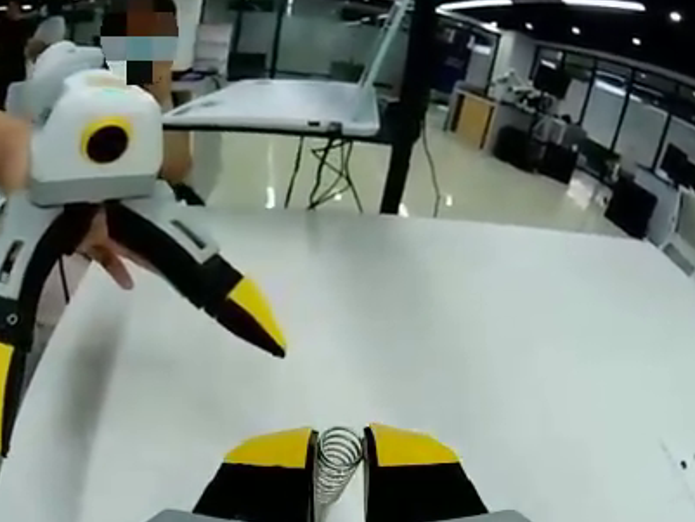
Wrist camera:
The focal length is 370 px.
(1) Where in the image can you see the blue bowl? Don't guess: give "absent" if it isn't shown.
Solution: absent
